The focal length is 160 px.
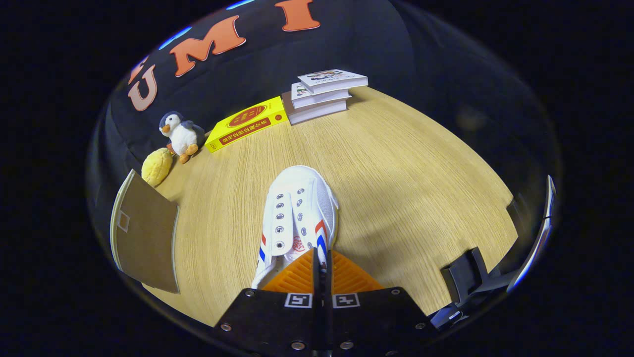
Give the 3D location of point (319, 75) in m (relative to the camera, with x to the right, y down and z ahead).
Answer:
(-0.011, -0.430, 0.433)

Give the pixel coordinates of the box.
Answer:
[143,233]

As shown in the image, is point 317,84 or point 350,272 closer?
point 350,272

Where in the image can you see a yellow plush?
(156, 166)

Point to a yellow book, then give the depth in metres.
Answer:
(247, 123), 0.395 metres

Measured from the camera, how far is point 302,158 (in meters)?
0.300

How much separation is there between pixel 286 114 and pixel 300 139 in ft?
0.415

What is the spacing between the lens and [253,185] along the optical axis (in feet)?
0.903

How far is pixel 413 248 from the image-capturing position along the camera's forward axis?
0.151m

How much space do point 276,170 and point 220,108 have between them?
0.624 metres

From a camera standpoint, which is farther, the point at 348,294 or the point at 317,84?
the point at 317,84

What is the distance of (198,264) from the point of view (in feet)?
0.590

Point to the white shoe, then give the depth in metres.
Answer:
[297, 213], 0.170 metres

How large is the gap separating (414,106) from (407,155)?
759 millimetres

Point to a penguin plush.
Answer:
(181, 135)

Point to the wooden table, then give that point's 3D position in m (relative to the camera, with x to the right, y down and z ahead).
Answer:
(406, 178), at (0.126, -0.011, 0.220)

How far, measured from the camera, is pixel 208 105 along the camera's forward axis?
1.775ft

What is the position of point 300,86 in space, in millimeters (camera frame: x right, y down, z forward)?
(-75, -389, 459)

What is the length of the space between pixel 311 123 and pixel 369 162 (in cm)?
22.6

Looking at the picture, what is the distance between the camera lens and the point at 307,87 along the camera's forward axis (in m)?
0.375

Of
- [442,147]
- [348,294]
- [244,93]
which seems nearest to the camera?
[348,294]

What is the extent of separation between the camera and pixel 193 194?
0.302 meters

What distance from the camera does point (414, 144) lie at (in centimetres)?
27.1
